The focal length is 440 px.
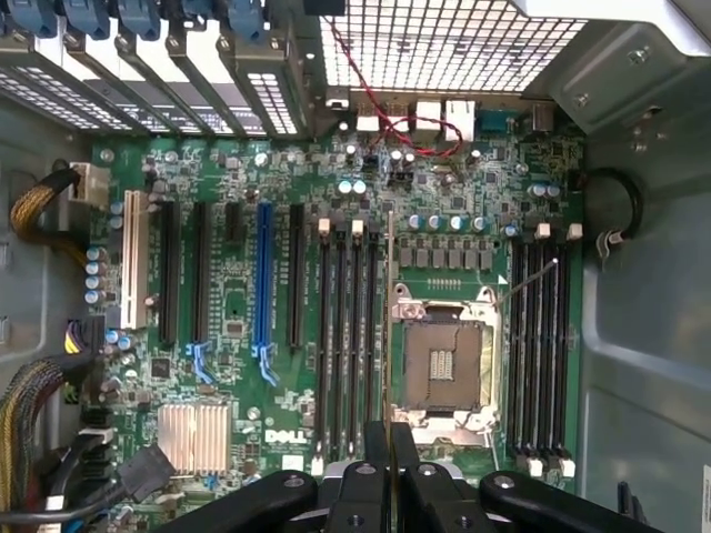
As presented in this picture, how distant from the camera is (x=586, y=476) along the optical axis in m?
0.280

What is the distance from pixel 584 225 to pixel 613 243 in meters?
0.030

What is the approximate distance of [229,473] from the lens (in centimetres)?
28.6

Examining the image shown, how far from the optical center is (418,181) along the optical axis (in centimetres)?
28.9

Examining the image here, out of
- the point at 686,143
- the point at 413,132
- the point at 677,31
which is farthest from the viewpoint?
the point at 413,132

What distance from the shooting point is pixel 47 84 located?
0.208 metres

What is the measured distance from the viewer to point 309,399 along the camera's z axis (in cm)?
28.8

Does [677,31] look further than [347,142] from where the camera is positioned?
No

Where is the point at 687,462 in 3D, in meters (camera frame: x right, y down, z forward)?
(0.152, 0.087, 0.198)

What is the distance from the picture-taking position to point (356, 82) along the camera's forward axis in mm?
246

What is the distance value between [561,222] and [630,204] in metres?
0.047

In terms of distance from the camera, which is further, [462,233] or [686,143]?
[462,233]

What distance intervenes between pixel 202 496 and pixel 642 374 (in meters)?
0.277

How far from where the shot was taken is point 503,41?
0.643 ft

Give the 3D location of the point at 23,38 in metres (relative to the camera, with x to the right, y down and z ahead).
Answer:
(-0.134, -0.094, 0.175)

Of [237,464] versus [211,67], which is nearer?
[211,67]

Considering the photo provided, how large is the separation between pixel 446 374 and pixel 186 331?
173 millimetres

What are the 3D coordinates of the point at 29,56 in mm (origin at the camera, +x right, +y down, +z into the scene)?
(-135, -90, 180)

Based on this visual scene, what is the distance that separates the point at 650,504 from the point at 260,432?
0.734ft

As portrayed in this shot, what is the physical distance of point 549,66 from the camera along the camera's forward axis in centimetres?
21.9

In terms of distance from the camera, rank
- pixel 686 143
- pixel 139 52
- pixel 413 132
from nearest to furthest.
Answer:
pixel 139 52 < pixel 686 143 < pixel 413 132

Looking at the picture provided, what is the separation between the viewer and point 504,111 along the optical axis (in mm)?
275

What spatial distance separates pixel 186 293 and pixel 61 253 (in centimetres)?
7.7
